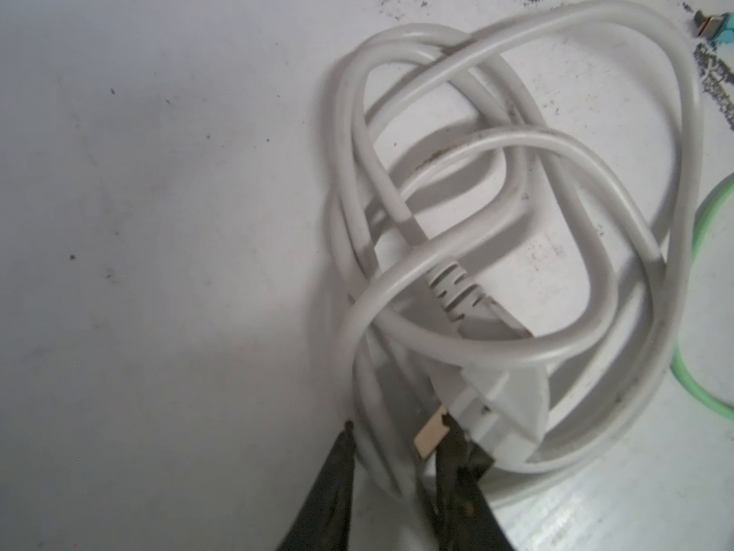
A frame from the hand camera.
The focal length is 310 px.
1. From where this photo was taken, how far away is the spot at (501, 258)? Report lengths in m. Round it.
0.11
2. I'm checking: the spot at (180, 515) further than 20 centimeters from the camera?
Nope
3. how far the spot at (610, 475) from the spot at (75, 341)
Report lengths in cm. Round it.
18
